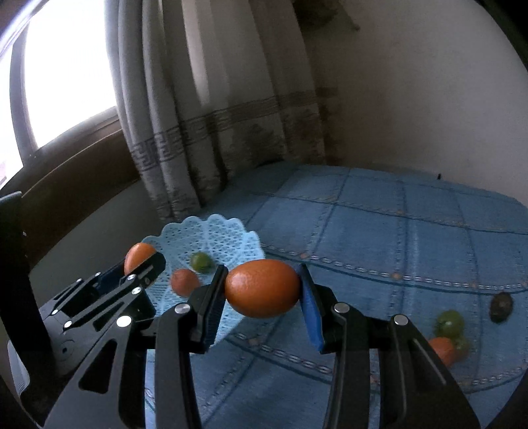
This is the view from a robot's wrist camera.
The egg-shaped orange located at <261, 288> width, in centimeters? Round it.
The width of the egg-shaped orange located at <261, 288> is 4 centimeters.
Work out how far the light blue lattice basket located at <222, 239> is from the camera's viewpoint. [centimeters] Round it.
Looking through the camera, the light blue lattice basket located at <222, 239> is about 28 centimeters away.
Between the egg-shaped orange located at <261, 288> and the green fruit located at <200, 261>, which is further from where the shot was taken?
When the green fruit located at <200, 261> and the egg-shaped orange located at <261, 288> are compared by camera distance, the farther is the green fruit.
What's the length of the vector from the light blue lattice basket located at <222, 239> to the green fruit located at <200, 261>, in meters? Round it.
A straight line from the light blue lattice basket located at <222, 239> to the green fruit located at <200, 261> would be 0.05 meters long.
